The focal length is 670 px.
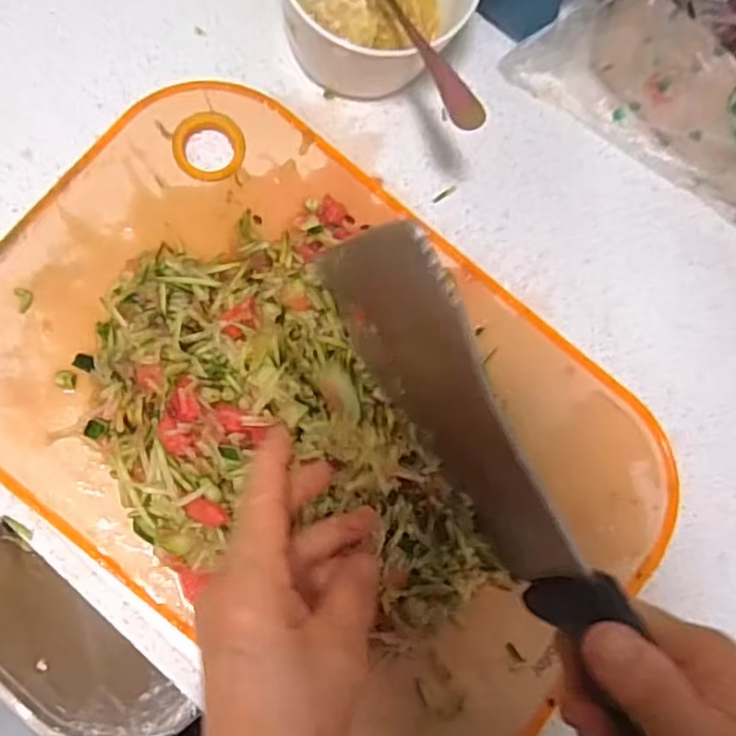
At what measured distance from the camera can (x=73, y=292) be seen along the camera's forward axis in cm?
36.7

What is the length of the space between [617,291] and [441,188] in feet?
0.418

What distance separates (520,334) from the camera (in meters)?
0.418

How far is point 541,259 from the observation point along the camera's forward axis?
0.448 meters

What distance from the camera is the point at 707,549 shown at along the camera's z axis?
1.412ft

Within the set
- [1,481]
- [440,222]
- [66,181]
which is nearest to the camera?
[1,481]

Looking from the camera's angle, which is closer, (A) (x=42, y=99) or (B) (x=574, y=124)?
(A) (x=42, y=99)

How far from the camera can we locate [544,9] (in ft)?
1.484

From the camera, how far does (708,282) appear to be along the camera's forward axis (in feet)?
1.538

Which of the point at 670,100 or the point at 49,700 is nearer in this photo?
the point at 49,700

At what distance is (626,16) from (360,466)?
0.295 meters

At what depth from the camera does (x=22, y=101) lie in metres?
0.397

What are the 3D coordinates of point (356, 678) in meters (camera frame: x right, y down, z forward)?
(-0.005, 0.115, 0.236)

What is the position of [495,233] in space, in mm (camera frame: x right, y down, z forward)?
(75, -80, 445)

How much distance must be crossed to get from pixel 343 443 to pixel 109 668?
233 millimetres

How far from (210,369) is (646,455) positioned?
0.264 meters

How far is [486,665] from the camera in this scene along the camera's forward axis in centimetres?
36.9

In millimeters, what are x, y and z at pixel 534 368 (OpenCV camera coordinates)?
(95, 4, 418)

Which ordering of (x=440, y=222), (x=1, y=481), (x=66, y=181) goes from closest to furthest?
(x=1, y=481) → (x=66, y=181) → (x=440, y=222)

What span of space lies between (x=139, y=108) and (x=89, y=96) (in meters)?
0.034

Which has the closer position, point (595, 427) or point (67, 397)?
point (67, 397)

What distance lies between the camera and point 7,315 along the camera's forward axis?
35.6cm
